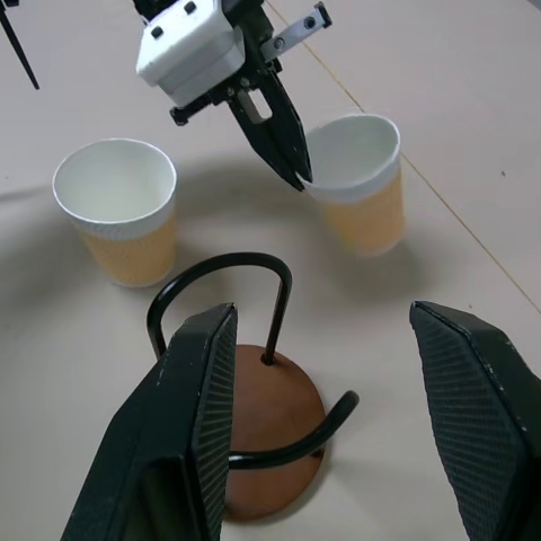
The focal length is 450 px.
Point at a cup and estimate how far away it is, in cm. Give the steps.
Location: (114, 186)
Opposite edges: (90, 144), (171, 268)
Size in pixels = sqrt((171 - 90)^2 + (268 - 144)^2) = 148 px
Actual size: about 9.9 cm
Distance = focal length * actual size / size in pixels = 450 * 9.9 / 148 = 30.1 cm
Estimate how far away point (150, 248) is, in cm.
28.8
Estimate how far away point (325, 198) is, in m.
0.298
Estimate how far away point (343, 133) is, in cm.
31.4
